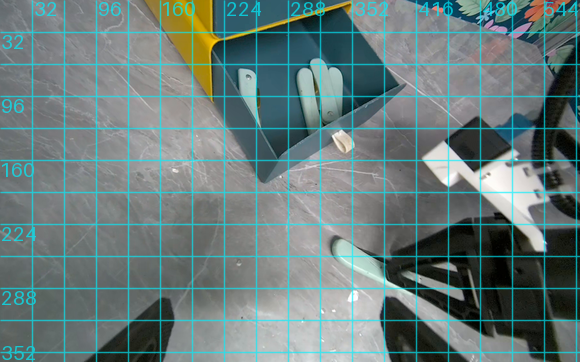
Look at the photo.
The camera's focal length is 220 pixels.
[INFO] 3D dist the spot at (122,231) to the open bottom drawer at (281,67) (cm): 24.9
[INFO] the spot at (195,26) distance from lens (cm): 18.1
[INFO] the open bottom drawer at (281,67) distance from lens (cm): 29.0
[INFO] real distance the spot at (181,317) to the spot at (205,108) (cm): 19.4
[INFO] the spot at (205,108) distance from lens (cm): 24.2
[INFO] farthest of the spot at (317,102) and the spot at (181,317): spot at (317,102)
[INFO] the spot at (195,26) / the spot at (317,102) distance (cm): 15.6
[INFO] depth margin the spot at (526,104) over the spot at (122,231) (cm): 30.0
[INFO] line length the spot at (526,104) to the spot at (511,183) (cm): 48.5
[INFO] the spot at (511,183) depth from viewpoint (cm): 16.1
